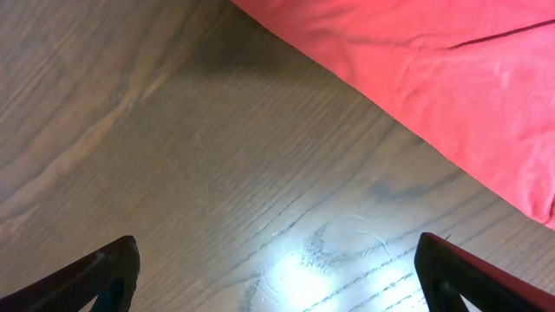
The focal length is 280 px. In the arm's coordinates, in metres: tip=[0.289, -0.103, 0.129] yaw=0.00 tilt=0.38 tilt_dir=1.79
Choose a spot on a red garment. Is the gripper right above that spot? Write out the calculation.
Red garment: at (465, 89)
Where the gripper would land: (290, 187)
Gap right in the image ≈ 0.132 m
Gap up in the image ≈ 0.078 m
Image right, in the arm's axes = (cos(yaw), sin(yaw)) = (cos(0.00), sin(0.00)) = (1.000, 0.000)
Image up, in the arm's axes = (-sin(yaw), cos(yaw)) = (0.000, 1.000)
Move = gap right · image right + gap up · image up = 0.132 · (1.000, 0.000) + 0.078 · (0.000, 1.000) = (0.132, 0.078) m
Target = tip + move = (0.289, -0.103) + (0.132, 0.078) = (0.421, -0.025) m
Distance to move = √(0.132² + 0.078²) = 0.153 m
Lined up (within 0.02 m)? 0.153 ≥ 0.02, so no
